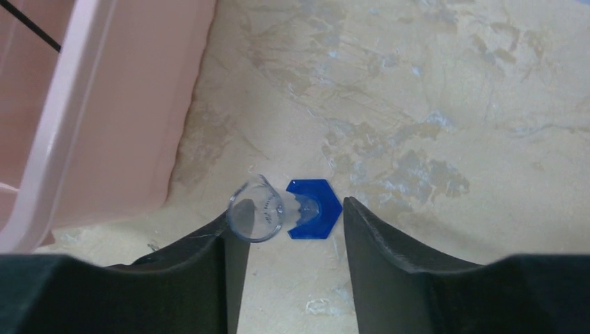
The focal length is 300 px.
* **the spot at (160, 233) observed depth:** 283 millimetres.
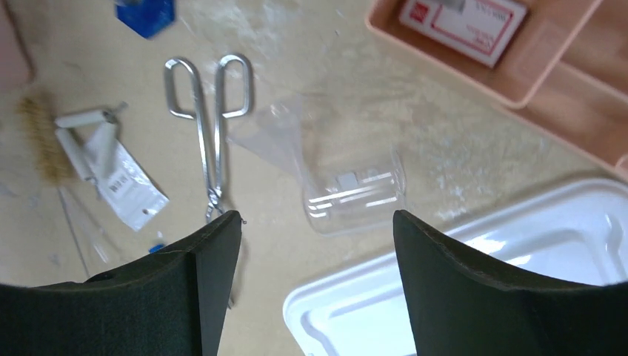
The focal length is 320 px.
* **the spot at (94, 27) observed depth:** 273 millimetres.
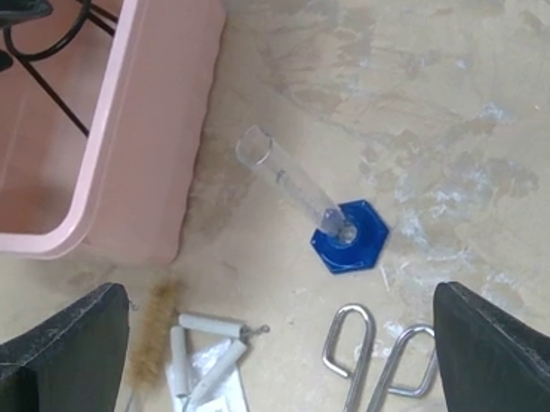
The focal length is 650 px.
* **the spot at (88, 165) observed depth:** 390 millimetres.
